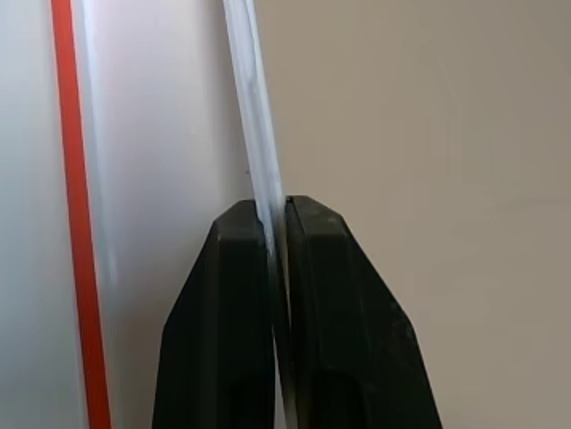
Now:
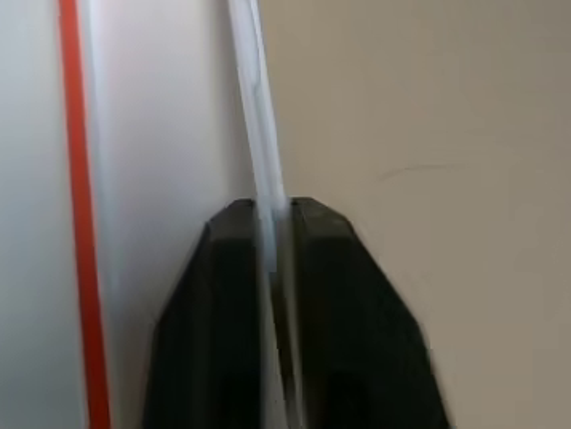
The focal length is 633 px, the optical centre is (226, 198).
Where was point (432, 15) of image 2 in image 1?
[532, 70]
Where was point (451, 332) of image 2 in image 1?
[549, 356]
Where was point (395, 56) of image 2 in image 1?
[499, 107]
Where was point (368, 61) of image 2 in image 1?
[474, 111]
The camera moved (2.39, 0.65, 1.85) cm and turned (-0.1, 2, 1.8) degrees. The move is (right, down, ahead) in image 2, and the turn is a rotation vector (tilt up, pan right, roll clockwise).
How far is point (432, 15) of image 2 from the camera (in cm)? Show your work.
Match in image 1: (532, 70)
Lens distortion: small
Without the rotation = (532, 70) rotated by (0.1, -2, -1.8) degrees = (501, 62)
Parallax in x = 501 - 432 = 69 px
Pixels from centre = 501 - 226 = 275 px
Depth = (focal length * move right - pixels from centre * move ahead) / parallax = (633 * 2.39 - 275 * 1.85) / 69 = (1512.87 - 508.75) / 69 = 1004.12 / 69 = 14.6 cm
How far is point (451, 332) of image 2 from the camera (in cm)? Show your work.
Match in image 1: (549, 356)
Lens distortion: small
Without the rotation = (549, 356) rotated by (0.1, -2, -1.8) degrees = (526, 342)
Parallax in x = 526 - 451 = 75 px
Pixels from centre = 526 - 226 = 300 px
Depth = (focal length * move right - pixels from centre * move ahead) / parallax = (633 * 2.39 - 300 * 1.85) / 75 = (1512.87 - 555) / 75 = 957.87 / 75 = 12.8 cm
